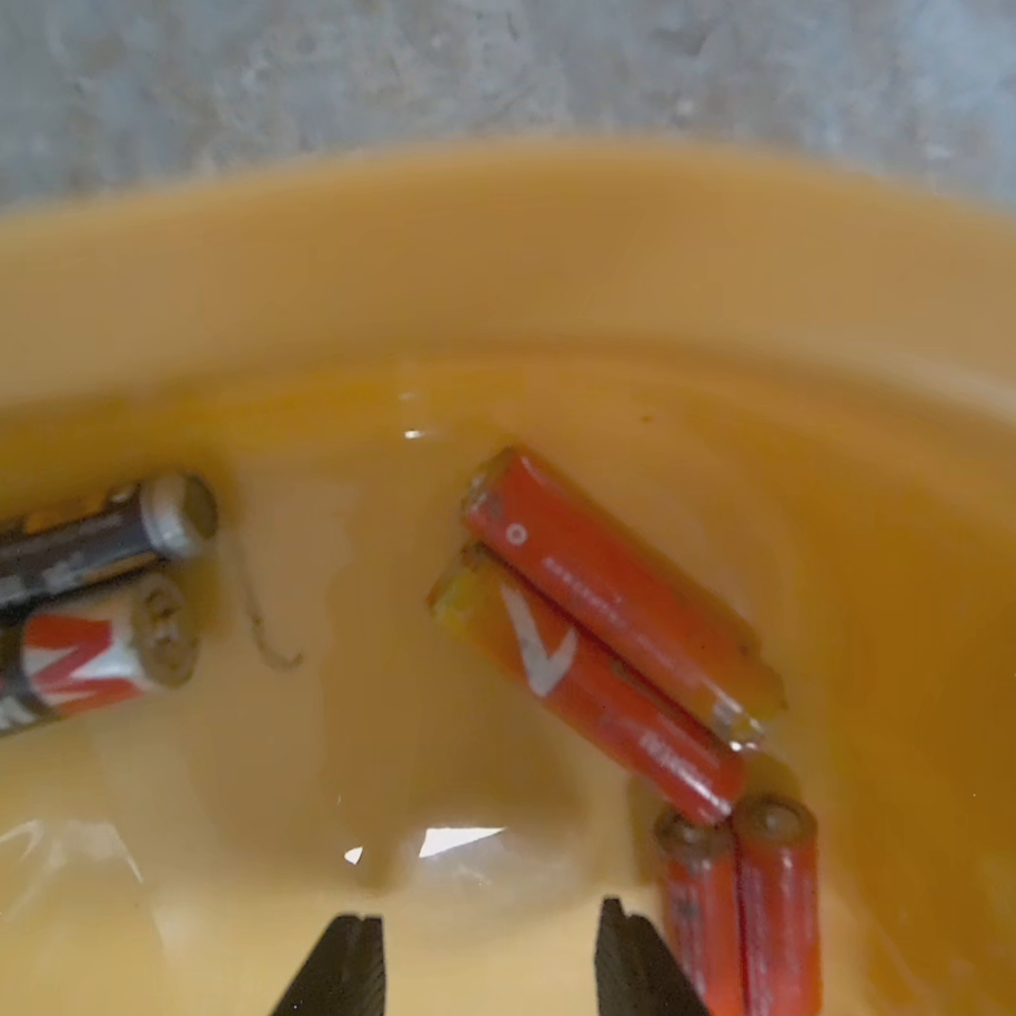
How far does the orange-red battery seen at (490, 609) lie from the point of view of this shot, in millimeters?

roughly 84mm

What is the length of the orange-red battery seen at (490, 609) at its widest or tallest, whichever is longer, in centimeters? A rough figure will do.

roughly 4cm

